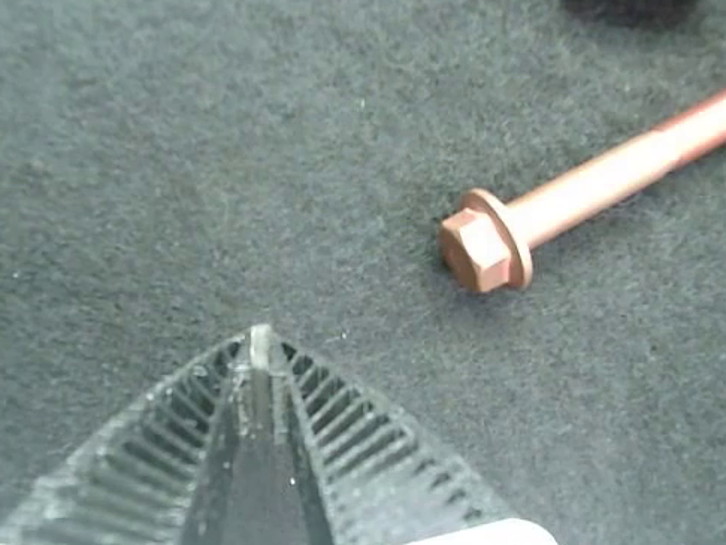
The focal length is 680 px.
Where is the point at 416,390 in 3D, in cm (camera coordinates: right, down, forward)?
(1.0, 2.3, 13.2)

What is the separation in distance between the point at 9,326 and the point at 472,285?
0.279 feet

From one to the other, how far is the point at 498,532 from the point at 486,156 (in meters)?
0.074

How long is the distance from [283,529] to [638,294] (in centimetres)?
8.3

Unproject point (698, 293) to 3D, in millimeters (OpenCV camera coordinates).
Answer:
(68, 4, 142)

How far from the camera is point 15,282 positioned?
12.0 cm

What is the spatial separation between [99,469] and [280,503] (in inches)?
1.78

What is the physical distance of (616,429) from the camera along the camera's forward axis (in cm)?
14.0

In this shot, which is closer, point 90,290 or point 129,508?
point 129,508

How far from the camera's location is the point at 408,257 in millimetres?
131

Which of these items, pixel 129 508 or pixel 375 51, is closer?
pixel 129 508

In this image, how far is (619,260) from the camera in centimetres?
13.8

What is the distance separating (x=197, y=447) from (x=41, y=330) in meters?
0.043

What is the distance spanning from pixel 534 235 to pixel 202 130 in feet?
0.211

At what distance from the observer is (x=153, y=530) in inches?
3.29

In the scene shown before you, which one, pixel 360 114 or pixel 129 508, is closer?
pixel 129 508

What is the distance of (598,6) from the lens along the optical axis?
0.136m

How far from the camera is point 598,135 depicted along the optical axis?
137 millimetres

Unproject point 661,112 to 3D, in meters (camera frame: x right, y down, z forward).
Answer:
(0.059, -0.032, 0.139)

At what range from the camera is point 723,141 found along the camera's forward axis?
137 millimetres

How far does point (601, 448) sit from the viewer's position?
14.0cm
